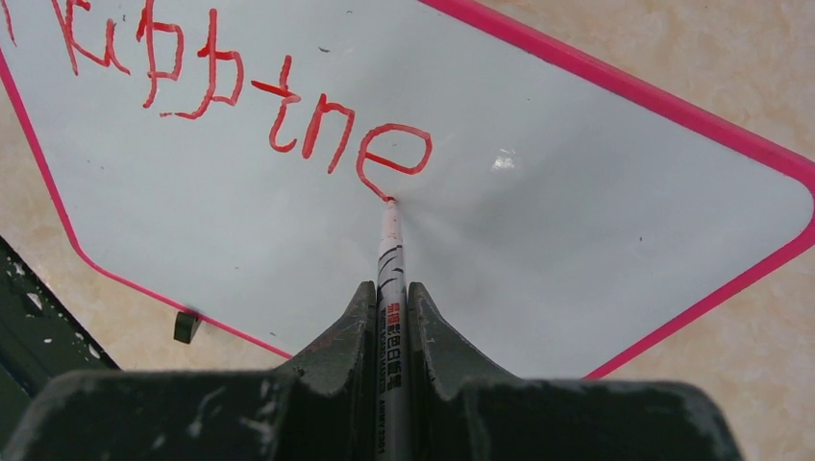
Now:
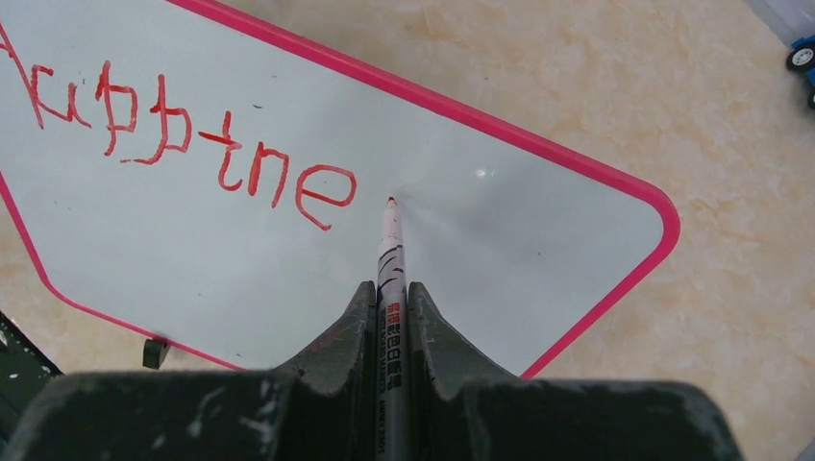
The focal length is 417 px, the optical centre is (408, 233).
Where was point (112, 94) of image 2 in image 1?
[156, 34]
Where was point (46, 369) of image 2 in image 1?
[79, 336]
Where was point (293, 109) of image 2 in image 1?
[367, 54]
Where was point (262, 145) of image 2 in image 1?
[325, 98]
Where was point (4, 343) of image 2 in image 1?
[39, 307]
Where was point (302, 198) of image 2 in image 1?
[364, 163]
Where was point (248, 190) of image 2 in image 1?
[302, 152]
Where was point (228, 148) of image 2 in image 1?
[284, 101]
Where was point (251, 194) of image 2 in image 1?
[305, 157]
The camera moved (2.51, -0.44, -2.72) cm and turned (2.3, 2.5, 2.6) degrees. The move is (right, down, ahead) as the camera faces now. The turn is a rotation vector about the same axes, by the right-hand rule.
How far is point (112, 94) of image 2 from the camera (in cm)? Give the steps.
Same point in image 1: (156, 34)
Lens distortion: small
Without the rotation = (156, 34) rotated by (-2.3, -2.5, -2.6) degrees = (127, 61)
Shift in y = 61 - 94 = -33 px
Pixels from centre = 61 - 233 = -172 px
Depth = (focal length × move down - pixels from centre × move ahead) / shift = (417 × (-0.44) - (-172) × (-2.72)) / (-33) = (-183.48 - 467.84) / (-33) = -651.32 / (-33) = 19.7 cm
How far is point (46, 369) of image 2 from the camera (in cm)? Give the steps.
Same point in image 1: (79, 336)
Lens distortion: small
Without the rotation = (79, 336) rotated by (-2.3, -2.5, -2.6) degrees = (50, 374)
Shift in y = 374 - 369 = 5 px, too small to triangulate
Estimated depth ≈ 35.8 cm
